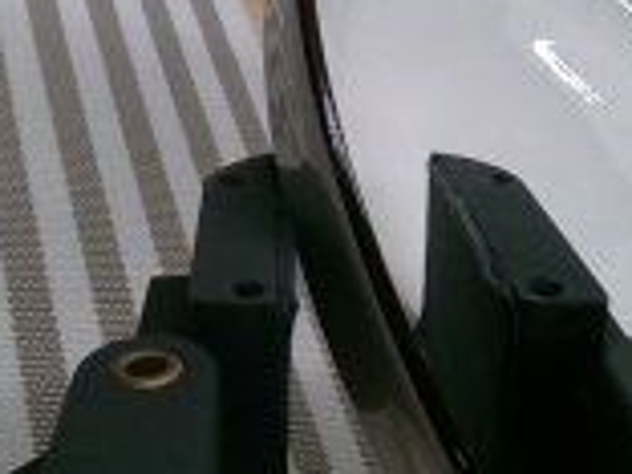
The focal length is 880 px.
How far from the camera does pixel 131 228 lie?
254 millimetres

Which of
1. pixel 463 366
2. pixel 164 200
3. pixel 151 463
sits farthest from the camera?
pixel 164 200

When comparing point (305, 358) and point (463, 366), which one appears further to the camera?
point (305, 358)

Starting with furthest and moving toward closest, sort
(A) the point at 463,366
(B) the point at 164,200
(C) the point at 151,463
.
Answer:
(B) the point at 164,200 → (A) the point at 463,366 → (C) the point at 151,463

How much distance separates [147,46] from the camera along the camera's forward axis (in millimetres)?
307

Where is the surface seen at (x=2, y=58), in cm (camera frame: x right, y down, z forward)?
(-9.7, -5.5, 26.6)

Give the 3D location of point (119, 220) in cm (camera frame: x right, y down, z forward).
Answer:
(-5.7, -0.5, 25.4)

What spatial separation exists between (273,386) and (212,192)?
0.027 meters

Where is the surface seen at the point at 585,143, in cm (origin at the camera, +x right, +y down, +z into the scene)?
(5.9, -2.1, 19.6)

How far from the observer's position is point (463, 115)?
0.582 feet

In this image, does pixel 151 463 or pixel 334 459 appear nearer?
pixel 151 463

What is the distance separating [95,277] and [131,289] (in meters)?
0.011

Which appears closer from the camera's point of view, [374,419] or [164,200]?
[374,419]

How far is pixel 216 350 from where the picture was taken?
0.077 m

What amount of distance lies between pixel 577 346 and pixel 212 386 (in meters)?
0.032

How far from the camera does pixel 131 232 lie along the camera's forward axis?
253 mm

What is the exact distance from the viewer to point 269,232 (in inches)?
3.49

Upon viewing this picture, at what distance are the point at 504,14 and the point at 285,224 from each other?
0.388ft

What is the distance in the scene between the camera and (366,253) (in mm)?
83

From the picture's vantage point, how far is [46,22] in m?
0.287

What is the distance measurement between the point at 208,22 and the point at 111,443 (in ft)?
0.958

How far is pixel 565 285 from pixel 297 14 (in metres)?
0.039

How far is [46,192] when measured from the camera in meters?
0.246
